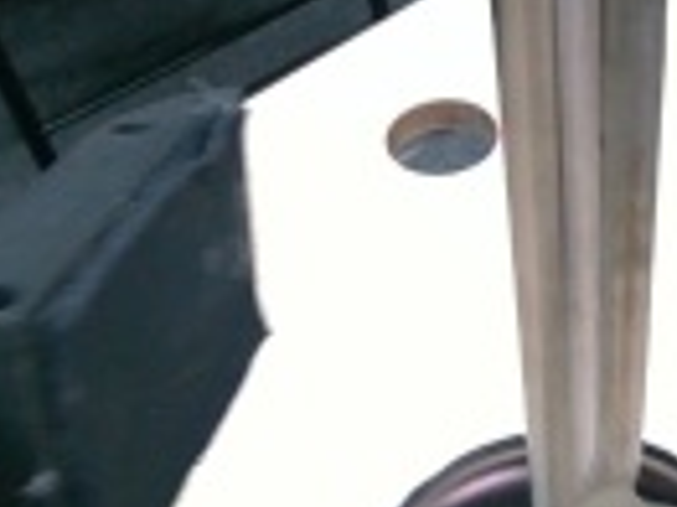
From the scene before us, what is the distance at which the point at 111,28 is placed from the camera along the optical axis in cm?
170.4

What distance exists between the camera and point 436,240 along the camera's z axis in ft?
1.524

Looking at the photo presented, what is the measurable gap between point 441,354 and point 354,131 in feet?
0.438

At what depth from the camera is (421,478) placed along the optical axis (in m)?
0.393

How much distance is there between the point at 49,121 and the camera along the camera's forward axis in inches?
62.03

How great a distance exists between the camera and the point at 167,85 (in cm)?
160.2

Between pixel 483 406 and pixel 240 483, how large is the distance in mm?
86

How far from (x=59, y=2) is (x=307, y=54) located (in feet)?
1.348

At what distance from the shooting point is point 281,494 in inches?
15.73

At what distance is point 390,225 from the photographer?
0.474 m

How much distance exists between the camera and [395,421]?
410 millimetres

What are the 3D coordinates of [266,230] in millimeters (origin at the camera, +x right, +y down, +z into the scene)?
(-28, -10, 485)

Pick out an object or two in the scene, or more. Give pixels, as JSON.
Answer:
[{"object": "pole", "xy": [514, 7]}, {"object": "spoon", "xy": [643, 28]}]

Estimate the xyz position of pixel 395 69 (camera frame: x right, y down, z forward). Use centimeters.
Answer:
(2.8, -8.9, 54.4)
